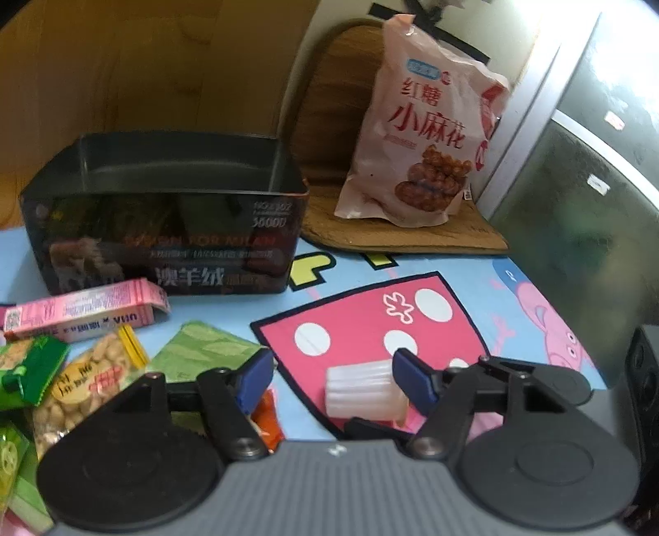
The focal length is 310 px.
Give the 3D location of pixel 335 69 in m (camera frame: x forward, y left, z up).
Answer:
(0.274, 0.001, 0.231)

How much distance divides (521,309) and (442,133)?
0.747ft

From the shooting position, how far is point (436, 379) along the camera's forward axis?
0.354 feet

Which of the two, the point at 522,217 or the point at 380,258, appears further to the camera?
the point at 522,217

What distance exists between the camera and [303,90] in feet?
0.953

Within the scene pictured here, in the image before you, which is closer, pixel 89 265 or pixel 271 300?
pixel 89 265

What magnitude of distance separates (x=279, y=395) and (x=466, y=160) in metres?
0.321

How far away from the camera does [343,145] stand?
0.348 metres

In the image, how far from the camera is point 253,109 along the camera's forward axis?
28.4 cm

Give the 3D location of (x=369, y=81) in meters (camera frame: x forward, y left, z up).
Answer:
(0.292, -0.037, 0.227)

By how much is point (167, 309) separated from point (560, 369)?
0.266 m

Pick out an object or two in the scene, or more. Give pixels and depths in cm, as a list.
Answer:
- open black box [165, 215]: 16.0 cm
- pink carton [82, 316]: 13.7 cm
- brown cushion [321, 103]: 30.2 cm

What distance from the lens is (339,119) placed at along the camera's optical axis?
32.1 cm

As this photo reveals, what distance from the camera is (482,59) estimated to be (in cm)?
34.0

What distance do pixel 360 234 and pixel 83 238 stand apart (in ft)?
0.818

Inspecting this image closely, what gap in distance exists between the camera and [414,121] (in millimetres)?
270

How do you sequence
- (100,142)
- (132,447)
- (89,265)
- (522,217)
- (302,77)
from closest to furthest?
(132,447) < (89,265) < (100,142) < (302,77) < (522,217)

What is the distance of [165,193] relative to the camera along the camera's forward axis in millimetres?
152
